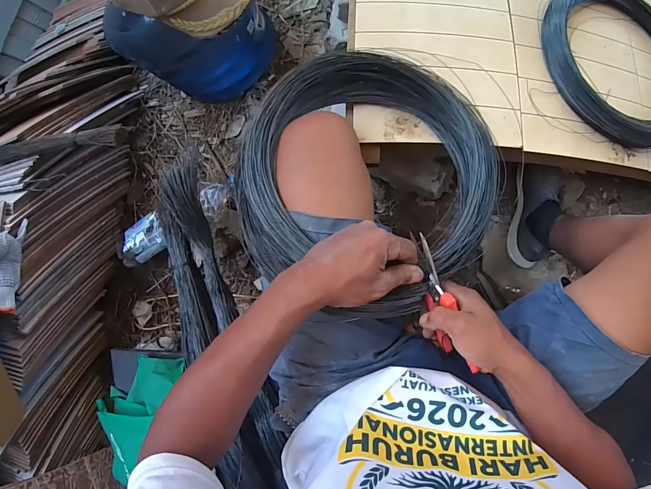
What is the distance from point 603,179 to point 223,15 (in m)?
0.891

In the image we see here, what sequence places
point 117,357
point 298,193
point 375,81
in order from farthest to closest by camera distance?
point 117,357 > point 375,81 > point 298,193

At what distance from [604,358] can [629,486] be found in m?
0.159

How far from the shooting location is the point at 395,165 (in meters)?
0.732

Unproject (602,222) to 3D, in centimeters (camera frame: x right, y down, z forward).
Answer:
(38.7, -4.5, 43.3)

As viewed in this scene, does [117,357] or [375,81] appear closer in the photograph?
[375,81]

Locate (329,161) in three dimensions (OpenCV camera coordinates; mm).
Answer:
(2, -100, 447)

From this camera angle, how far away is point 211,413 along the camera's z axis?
1.019ft

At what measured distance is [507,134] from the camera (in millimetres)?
491

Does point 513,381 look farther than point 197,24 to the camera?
No

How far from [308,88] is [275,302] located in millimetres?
286

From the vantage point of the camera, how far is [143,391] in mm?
571

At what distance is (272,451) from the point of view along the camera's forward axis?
557mm

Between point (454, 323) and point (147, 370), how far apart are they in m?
0.497

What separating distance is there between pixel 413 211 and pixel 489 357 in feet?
1.570

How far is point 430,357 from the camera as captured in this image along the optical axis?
18.48 inches

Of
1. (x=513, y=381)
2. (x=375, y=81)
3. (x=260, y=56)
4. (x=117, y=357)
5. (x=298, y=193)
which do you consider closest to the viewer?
(x=513, y=381)

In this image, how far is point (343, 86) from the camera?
0.501 metres

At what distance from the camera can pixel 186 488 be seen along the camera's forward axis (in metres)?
0.254

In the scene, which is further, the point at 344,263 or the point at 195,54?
the point at 195,54

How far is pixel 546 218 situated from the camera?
65.5 cm

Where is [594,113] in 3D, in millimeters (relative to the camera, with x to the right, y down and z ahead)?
(402, -226, 458)

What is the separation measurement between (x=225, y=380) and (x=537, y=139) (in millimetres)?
528
